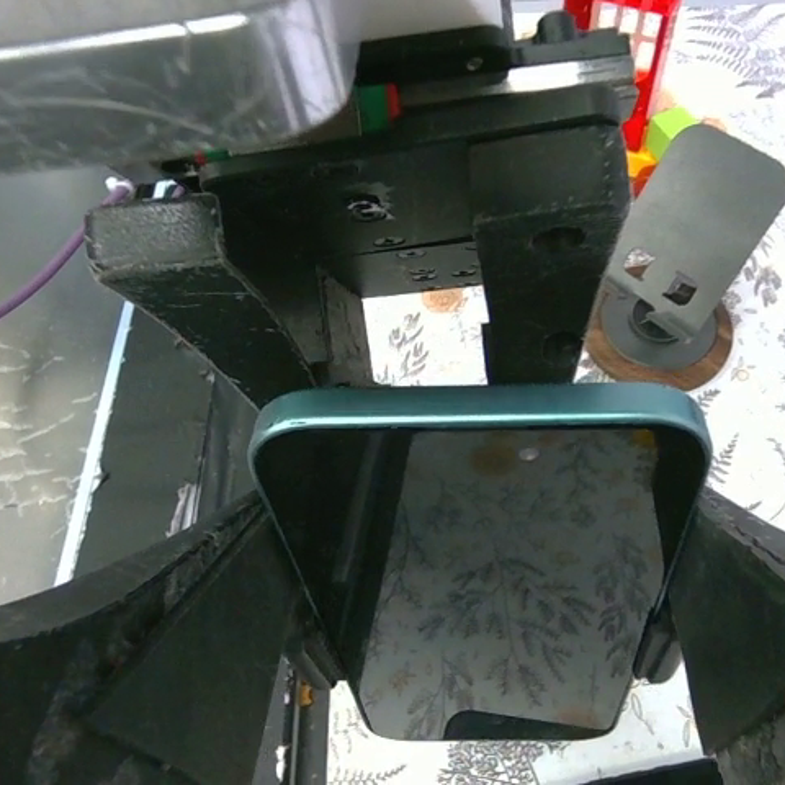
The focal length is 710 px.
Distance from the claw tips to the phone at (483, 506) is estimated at 34 mm.
